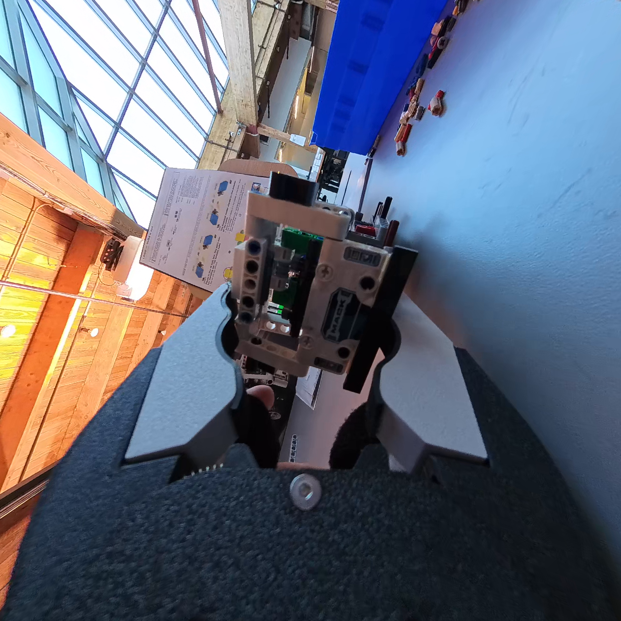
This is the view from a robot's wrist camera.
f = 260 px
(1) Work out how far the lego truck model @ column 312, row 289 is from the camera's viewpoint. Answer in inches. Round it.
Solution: approx. 4 inches
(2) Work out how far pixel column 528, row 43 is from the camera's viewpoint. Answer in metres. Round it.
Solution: approx. 0.12 metres
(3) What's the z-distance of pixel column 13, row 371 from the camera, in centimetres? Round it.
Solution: approx. 293 centimetres
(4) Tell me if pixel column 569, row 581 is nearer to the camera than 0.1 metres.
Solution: yes
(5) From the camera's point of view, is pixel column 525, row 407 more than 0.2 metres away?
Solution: no
